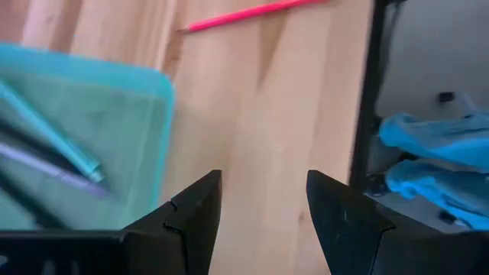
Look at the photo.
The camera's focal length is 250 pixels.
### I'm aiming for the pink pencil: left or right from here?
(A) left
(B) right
(A) left

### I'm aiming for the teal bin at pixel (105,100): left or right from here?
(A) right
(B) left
(B) left

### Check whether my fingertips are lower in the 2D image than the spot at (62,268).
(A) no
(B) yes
(A) no

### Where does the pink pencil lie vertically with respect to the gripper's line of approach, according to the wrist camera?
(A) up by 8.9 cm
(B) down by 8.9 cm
(A) up by 8.9 cm

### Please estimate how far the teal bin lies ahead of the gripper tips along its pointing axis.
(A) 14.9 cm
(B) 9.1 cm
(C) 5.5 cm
(A) 14.9 cm

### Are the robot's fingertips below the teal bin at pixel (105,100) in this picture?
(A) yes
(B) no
(A) yes

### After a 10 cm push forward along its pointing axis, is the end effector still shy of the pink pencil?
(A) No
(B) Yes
(B) Yes

